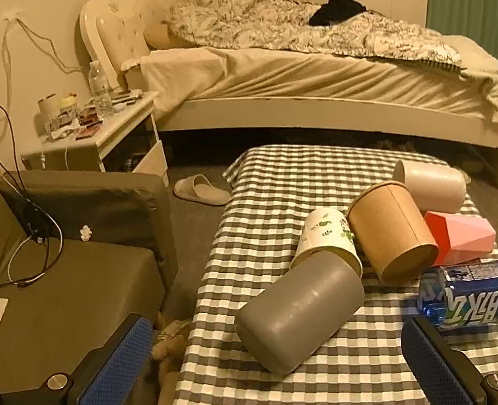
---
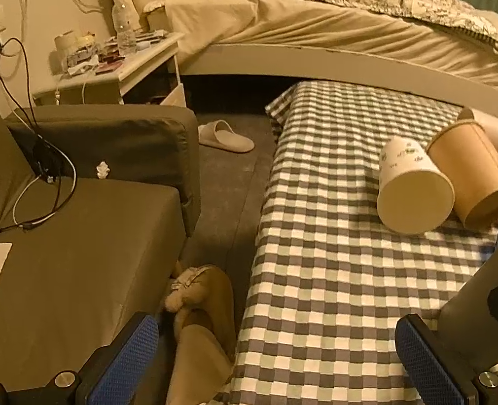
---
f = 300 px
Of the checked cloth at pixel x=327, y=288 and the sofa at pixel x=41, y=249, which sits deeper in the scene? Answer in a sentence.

The sofa is the more distant one.

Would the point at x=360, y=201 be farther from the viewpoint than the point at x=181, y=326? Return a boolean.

False

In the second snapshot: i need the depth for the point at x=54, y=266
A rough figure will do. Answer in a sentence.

The depth is 0.49 m.

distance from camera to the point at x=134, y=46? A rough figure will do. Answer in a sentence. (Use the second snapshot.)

The point at x=134, y=46 sits about 0.87 m away.

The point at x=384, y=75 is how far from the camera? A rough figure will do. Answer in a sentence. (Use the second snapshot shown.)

I'd say 1.08 m.

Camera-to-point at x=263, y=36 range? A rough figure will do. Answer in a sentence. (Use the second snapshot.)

I'd estimate 1.11 m.

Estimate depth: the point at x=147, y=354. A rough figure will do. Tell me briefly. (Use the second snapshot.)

0.10 m from the camera.

